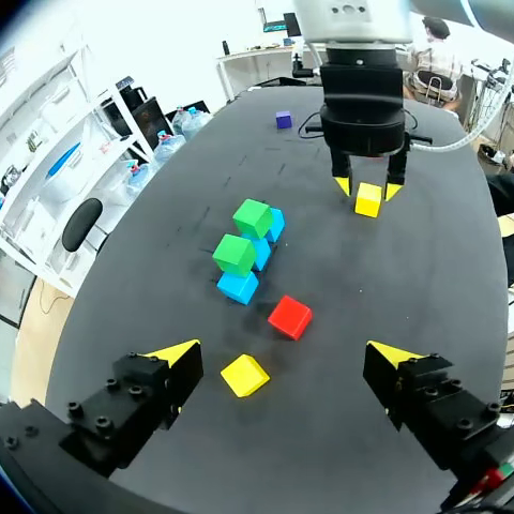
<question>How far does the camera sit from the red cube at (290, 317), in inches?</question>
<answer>About 8.0 inches</answer>
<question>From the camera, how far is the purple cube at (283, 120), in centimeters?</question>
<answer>About 40.7 centimeters</answer>
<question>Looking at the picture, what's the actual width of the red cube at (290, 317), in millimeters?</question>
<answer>About 34 millimeters</answer>
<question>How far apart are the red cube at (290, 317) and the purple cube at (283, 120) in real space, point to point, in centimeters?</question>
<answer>About 40.3 centimeters</answer>
